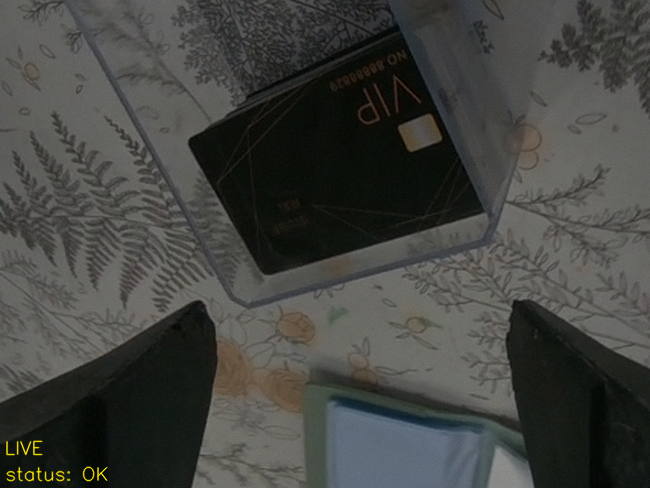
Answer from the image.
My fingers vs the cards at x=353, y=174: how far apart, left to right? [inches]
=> It comes to 0.1 in left.
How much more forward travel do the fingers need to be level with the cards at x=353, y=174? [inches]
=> About 2.3 in, forward only.
